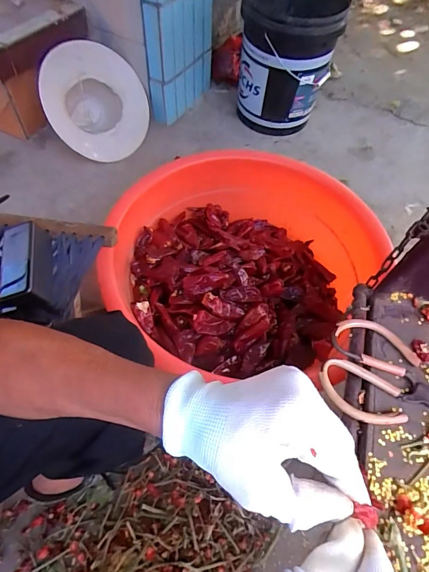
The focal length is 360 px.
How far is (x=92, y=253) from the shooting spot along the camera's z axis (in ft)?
1.93

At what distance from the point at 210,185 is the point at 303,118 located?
0.51 m

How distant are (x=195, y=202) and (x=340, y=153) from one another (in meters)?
0.62

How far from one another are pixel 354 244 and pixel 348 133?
2.244 feet

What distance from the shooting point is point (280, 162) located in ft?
2.79

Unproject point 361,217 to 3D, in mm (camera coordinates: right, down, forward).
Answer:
(314, -146, 779)

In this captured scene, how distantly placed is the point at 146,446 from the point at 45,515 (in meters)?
0.20

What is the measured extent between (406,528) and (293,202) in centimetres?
72.2

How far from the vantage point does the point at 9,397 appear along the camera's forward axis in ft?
0.97

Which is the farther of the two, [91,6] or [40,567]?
[91,6]

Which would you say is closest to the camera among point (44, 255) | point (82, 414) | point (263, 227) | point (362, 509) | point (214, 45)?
point (362, 509)

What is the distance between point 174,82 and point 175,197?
0.53 m

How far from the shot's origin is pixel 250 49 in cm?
106.2

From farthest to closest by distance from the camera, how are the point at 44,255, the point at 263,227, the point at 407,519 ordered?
1. the point at 263,227
2. the point at 44,255
3. the point at 407,519

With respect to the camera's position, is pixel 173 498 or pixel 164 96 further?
pixel 164 96

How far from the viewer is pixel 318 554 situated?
20.1cm

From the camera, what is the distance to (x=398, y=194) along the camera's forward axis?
1.25 metres

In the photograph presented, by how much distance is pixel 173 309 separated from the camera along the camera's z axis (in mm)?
710

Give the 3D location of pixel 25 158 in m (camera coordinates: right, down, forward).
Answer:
(-0.592, -0.401, 1.133)

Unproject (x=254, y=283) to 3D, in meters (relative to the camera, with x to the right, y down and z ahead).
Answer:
(0.084, -0.005, 0.766)

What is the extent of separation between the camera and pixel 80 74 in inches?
41.58

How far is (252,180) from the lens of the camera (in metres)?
0.90

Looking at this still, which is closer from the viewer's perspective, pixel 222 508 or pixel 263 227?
pixel 222 508
